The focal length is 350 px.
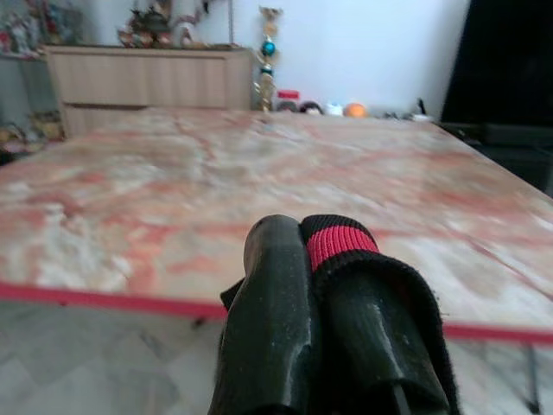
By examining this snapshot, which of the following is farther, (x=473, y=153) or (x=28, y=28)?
(x=28, y=28)

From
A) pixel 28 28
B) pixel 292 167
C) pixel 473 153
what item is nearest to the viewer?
pixel 292 167

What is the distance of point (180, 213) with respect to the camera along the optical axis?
44.2cm

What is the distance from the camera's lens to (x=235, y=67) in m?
1.14

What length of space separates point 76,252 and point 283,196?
26.4 centimetres

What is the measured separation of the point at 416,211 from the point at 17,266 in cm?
45.6

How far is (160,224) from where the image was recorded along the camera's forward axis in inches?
16.41

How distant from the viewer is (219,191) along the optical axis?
0.51 meters

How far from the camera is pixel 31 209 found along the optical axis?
1.456 ft

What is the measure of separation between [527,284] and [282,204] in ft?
0.93

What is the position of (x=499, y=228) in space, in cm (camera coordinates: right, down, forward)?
(27.2, 2.7, 43.6)

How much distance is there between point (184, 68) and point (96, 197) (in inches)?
27.25

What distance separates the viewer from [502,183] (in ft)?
1.92

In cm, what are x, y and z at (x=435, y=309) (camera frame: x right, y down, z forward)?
(2.9, 1.9, 6.5)

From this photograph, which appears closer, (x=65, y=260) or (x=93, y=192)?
(x=65, y=260)

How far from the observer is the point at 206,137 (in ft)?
2.68

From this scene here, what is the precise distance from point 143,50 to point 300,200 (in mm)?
821

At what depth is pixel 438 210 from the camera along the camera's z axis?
47.8cm

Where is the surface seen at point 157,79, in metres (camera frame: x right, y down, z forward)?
(-0.369, -0.384, 1.068)

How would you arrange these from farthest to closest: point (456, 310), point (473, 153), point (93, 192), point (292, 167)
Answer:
point (473, 153) → point (292, 167) → point (93, 192) → point (456, 310)

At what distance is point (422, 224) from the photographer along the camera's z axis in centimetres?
43.9

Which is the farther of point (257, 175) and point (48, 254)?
point (257, 175)

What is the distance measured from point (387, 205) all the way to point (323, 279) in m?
0.44
